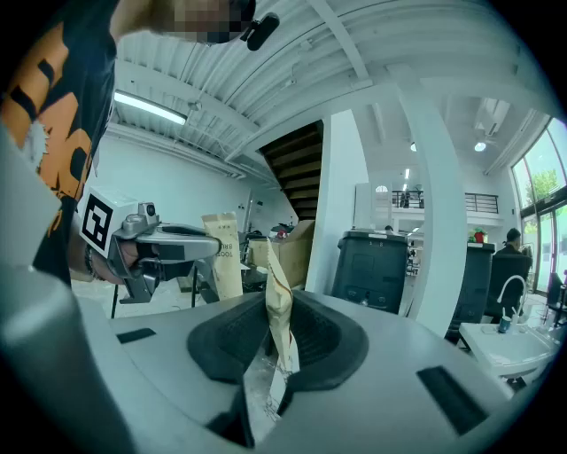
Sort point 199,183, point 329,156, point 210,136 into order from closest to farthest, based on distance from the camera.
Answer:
point 329,156 → point 210,136 → point 199,183

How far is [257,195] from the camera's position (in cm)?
395.1

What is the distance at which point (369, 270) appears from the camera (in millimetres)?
852

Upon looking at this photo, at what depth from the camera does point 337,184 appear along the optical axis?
4.195 ft

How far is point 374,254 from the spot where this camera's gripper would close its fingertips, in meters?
1.030

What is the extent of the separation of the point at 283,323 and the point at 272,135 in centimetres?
229.5

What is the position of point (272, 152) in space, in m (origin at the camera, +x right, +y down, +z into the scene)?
(-0.197, -1.358, 2.351)

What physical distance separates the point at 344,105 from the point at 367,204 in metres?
1.342

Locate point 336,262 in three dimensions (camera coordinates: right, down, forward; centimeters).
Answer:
(52.3, 37.7, 122.5)

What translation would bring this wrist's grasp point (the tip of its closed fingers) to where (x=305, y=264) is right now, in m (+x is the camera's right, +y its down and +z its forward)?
(0.222, 0.342, 1.128)

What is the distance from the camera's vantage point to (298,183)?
2.711m

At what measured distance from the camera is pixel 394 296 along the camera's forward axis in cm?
72.1

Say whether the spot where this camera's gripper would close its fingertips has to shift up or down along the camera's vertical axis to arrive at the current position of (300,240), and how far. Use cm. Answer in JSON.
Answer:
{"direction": "down", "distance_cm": 10.0}

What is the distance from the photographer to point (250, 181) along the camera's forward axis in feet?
12.497

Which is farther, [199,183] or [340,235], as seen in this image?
[199,183]

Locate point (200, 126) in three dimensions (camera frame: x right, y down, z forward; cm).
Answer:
(-150.2, -177.8, 188.6)

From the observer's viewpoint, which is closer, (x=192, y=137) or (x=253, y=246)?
(x=253, y=246)

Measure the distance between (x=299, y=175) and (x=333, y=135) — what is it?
1266 millimetres

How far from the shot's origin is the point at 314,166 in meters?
2.235

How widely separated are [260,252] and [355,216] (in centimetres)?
143.4

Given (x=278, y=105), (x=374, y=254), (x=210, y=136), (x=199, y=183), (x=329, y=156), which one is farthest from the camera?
(x=199, y=183)

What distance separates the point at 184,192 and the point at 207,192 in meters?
0.563

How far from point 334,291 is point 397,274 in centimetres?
51.3

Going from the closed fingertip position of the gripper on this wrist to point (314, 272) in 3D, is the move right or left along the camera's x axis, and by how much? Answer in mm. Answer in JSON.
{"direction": "right", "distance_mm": 284}

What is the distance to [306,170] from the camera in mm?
2335

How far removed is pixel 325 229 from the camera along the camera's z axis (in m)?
1.100

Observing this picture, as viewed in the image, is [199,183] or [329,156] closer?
[329,156]
